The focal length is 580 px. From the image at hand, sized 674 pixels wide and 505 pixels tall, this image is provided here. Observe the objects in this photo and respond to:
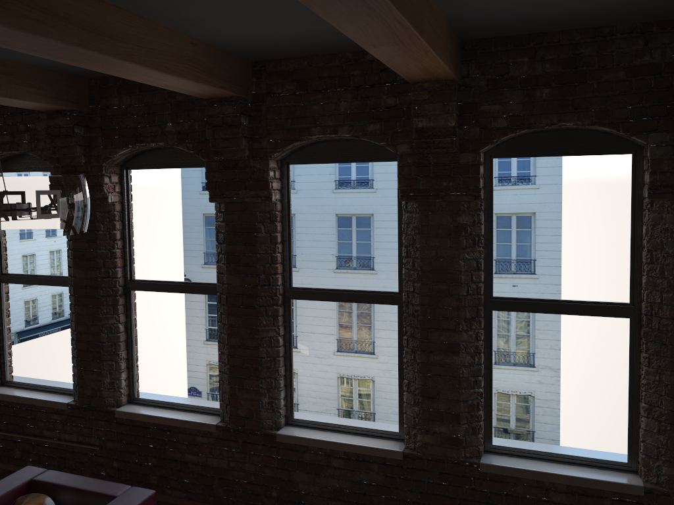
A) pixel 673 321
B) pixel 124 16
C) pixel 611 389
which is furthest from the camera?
pixel 611 389

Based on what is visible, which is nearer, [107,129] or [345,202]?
[345,202]

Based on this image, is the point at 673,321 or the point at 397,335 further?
the point at 397,335

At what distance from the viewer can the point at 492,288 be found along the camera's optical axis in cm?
388

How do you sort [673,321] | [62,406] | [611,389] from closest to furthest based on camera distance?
[673,321] < [611,389] < [62,406]

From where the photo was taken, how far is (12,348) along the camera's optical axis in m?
5.40

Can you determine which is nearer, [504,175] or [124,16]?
[124,16]

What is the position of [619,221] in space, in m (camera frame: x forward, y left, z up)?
(3.60, -1.75, 0.03)

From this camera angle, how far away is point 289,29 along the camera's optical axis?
131 inches

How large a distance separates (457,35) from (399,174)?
0.92 m

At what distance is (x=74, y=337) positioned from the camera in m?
4.93

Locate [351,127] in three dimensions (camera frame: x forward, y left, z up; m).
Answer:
(3.91, -0.10, 0.65)

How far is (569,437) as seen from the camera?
376cm

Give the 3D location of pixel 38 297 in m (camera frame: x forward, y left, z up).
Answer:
(5.25, 2.69, -0.65)

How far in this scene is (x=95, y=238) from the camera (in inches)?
188

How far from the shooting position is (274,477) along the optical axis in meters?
4.33

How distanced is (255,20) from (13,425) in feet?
14.2

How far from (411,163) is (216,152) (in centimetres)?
141

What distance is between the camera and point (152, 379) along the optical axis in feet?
16.0

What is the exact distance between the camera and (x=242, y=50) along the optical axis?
3.80m

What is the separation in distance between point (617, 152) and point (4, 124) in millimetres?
4783

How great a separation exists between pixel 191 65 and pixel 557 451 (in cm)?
335

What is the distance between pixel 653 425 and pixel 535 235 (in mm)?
1311
